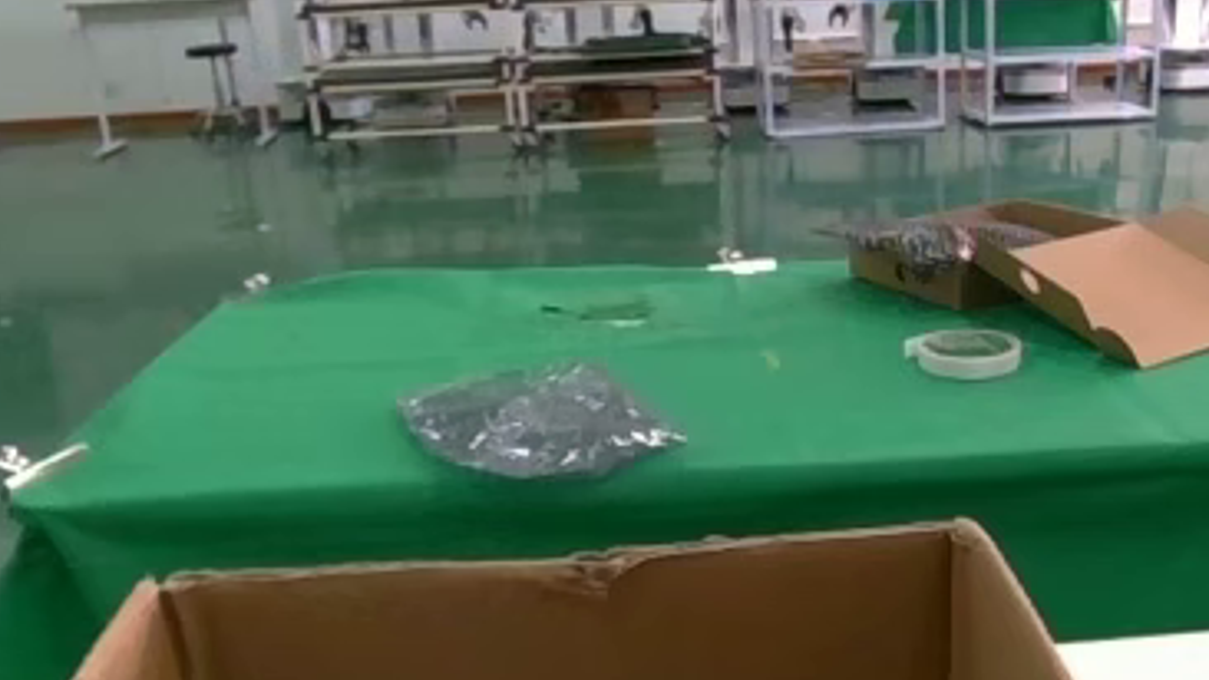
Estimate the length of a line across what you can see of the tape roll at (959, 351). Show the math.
True size ≈ 9.3 cm
Opposite edges: (906, 354), (1022, 354)
Size in pixels = 1022 - 906 = 116 px
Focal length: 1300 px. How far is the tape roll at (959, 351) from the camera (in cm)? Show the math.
Depth = focal length * true size / size in pixels = 1300 * 9.3 / 116 = 104.2 cm
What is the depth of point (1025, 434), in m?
0.92
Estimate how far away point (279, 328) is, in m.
1.23
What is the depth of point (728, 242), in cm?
463.1
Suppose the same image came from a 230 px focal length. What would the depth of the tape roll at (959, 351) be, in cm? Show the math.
Depth = focal length * true size / size in pixels = 230 * 9.3 / 116 = 18.4 cm
